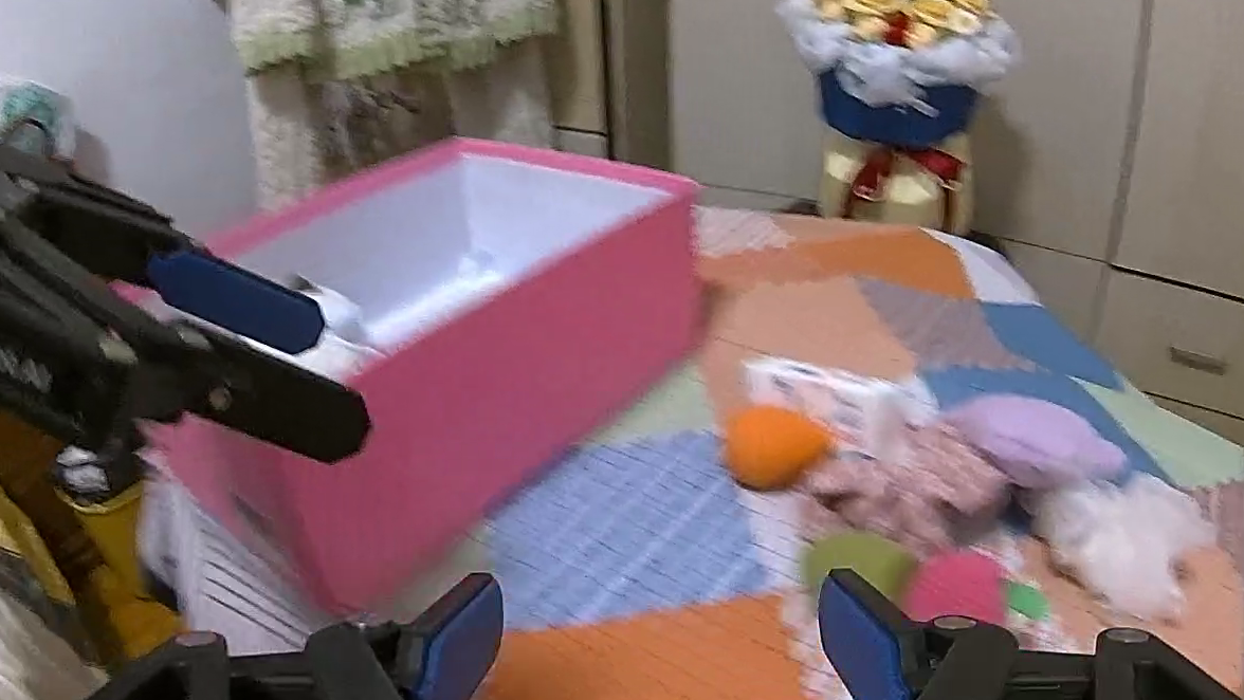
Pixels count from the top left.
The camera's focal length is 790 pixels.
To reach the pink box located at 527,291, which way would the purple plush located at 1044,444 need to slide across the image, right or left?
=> left
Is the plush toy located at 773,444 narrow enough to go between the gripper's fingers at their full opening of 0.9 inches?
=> no
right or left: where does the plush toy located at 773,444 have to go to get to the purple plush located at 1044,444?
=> right
